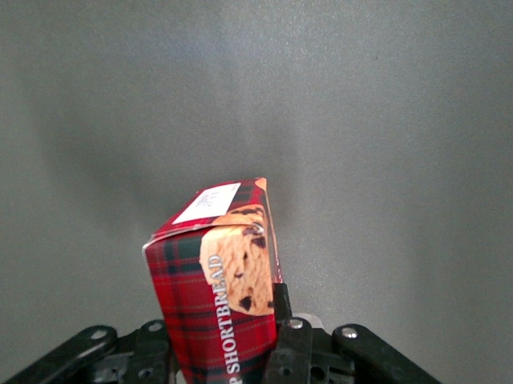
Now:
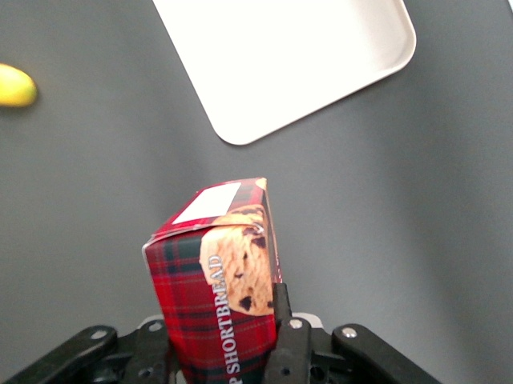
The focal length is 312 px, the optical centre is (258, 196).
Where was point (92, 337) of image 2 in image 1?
on the gripper
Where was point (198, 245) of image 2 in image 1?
moved
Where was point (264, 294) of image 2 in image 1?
moved
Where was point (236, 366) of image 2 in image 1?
moved
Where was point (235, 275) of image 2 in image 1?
moved
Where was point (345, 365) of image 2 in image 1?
on the gripper
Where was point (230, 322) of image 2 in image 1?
moved
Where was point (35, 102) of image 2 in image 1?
out of view
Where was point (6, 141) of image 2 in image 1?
out of view
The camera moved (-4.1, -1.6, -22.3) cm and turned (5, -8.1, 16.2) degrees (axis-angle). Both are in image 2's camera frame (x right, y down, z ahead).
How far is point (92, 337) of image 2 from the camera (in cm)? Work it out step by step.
Match in image 1: it moves with the camera, so can't triangulate
Estimated depth ≈ 10.7 cm
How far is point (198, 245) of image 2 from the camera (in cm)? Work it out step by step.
Match in image 1: it moved, so can't triangulate
Estimated depth ≈ 9.2 cm
